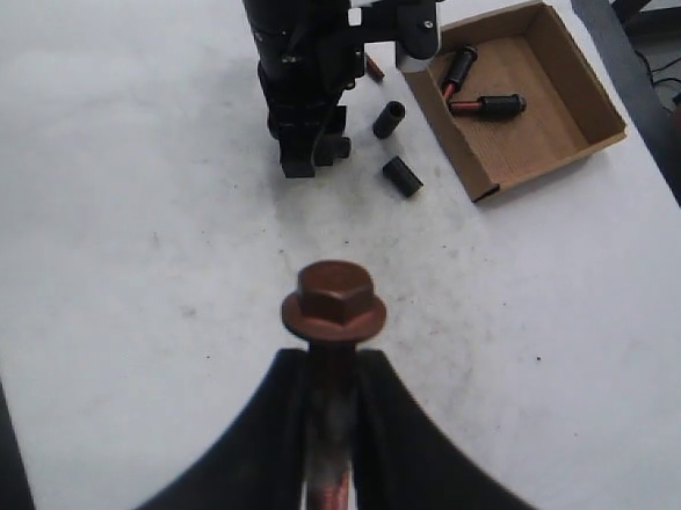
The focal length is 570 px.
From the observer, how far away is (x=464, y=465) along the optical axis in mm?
78

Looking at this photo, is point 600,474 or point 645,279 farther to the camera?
point 645,279

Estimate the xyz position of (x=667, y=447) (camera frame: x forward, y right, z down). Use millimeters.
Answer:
(482, 270, 159)

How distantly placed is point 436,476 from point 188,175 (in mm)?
393

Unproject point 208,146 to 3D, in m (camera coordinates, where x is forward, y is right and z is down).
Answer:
(0.445, -0.104, -0.086)

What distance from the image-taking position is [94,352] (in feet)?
1.258

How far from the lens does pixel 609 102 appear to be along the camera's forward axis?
20.49 inches

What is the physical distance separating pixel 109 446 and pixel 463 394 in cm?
25.5

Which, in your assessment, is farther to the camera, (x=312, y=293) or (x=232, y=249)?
(x=232, y=249)

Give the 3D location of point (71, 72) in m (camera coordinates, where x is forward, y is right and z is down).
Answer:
(0.431, -0.206, -0.140)

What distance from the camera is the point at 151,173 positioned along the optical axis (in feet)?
1.399

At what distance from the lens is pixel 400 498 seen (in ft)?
0.225

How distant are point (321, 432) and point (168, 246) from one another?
0.326m

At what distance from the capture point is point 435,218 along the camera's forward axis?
483 mm

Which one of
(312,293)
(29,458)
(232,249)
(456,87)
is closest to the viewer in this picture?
(312,293)

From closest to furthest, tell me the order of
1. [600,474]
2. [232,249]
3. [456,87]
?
[232,249]
[600,474]
[456,87]

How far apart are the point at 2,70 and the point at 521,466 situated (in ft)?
1.605

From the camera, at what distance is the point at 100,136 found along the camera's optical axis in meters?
0.424

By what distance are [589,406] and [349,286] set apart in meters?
0.436

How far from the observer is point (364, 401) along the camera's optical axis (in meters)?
0.097

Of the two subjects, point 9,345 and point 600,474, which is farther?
point 600,474

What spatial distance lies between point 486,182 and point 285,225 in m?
0.169

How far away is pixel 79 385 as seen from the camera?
1.233 ft
